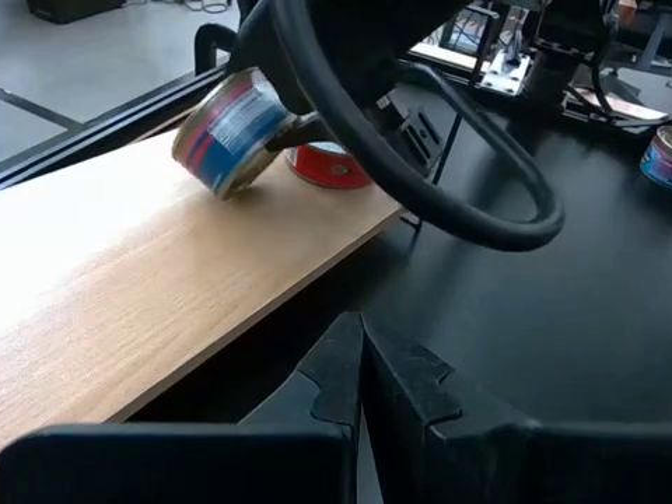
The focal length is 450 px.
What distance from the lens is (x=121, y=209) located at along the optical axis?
12.36 inches

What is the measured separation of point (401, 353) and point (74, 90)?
275.4 centimetres

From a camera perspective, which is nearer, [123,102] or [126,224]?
[126,224]

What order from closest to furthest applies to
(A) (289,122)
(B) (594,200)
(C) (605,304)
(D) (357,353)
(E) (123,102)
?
(D) (357,353)
(A) (289,122)
(C) (605,304)
(B) (594,200)
(E) (123,102)

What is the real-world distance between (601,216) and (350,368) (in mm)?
482

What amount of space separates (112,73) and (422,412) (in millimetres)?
2930

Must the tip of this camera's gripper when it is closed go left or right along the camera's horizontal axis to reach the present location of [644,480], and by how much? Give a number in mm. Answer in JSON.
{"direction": "right", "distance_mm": 18}

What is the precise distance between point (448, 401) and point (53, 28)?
3.601 m

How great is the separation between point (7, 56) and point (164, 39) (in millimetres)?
905

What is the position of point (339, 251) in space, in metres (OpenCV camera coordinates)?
(0.002, 0.000, 0.315)

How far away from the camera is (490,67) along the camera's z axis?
27.42 inches

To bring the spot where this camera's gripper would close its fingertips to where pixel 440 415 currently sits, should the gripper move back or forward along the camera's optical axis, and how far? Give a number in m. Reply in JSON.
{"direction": "back", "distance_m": 0.048}

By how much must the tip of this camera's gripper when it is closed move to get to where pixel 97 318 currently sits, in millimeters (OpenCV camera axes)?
(-139, 17, 136)

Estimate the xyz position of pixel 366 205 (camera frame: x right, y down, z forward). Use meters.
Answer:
(0.023, -0.036, 0.356)

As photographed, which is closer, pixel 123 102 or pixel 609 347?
pixel 609 347

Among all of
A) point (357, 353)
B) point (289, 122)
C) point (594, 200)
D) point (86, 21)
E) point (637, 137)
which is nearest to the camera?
point (357, 353)

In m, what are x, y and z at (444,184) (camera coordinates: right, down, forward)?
(0.112, -0.070, 0.476)

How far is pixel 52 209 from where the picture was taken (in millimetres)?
303

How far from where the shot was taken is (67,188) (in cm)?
32.1

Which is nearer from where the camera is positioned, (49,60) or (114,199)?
(114,199)

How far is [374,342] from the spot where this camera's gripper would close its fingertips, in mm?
22

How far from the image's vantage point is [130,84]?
7.991 ft

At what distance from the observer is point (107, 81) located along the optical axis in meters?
2.423

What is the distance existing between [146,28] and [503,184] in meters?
3.276

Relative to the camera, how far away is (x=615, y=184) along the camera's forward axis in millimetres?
524

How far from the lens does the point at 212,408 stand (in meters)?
0.262

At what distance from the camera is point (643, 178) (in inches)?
21.28
